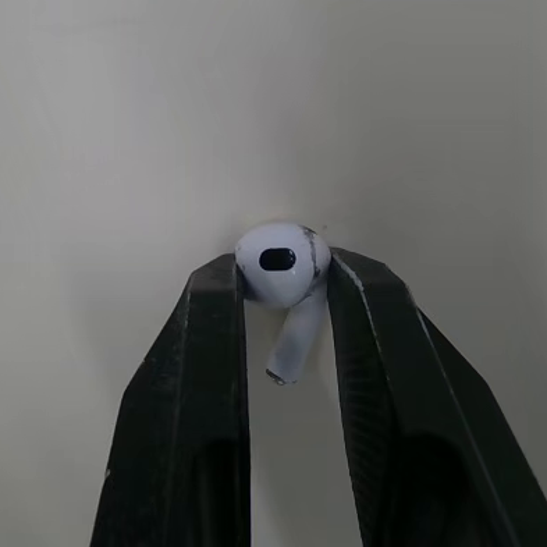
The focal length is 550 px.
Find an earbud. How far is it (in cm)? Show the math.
Pixel: (283, 258)
Edges: (273, 223), (309, 350)
Size in the image = √((309 − 273)² + (350 − 223)²) = 132 px
Actual size ≈ 2.4 cm
Depth = focal length × actual size / size in the image = 550 × 2.4 / 132 = 10.0 cm
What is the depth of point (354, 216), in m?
0.097
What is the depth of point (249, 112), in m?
0.095
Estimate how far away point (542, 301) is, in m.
0.097
